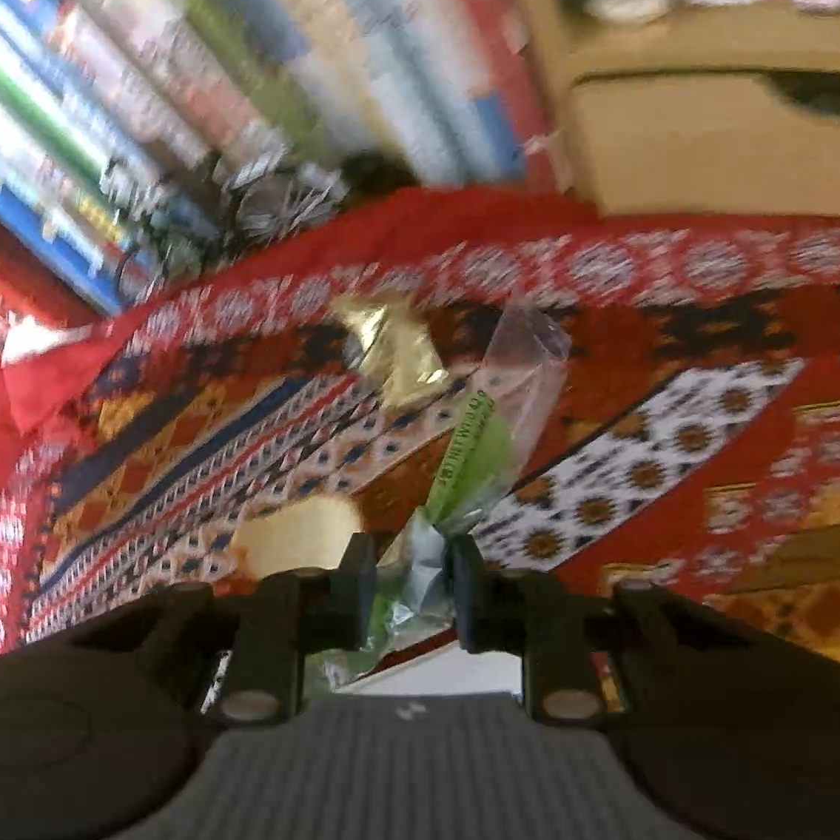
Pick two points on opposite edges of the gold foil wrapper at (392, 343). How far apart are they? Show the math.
True size ≈ 3.9 cm
Endpoints: (350, 364), (427, 328)
Size in the image = √((427 − 350)² + (364 − 328)²) = 85 px
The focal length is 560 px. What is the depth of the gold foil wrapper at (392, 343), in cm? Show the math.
Distance = focal length × true size ÷ size in the image = 560 × 3.9 ÷ 85 = 25.7 cm
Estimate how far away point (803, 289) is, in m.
0.18
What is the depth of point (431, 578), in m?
0.13
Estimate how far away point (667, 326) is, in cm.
20.8
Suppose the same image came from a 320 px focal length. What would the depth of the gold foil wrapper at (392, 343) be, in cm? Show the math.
Distance = focal length × true size ÷ size in the image = 320 × 3.9 ÷ 85 = 14.7 cm
